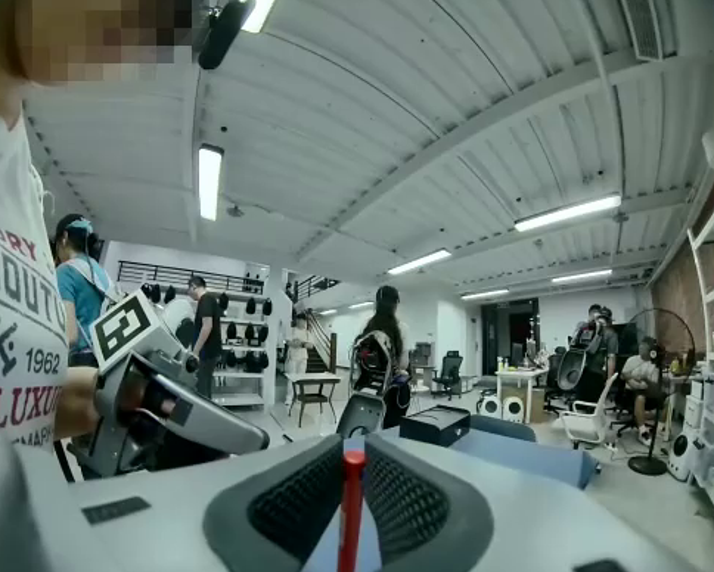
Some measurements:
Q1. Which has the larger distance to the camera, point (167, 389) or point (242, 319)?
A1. Point (242, 319)

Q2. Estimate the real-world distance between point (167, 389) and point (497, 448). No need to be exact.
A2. Roughly 0.8 m

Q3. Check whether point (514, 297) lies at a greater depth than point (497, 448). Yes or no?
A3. Yes

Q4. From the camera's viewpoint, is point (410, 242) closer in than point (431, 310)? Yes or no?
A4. Yes

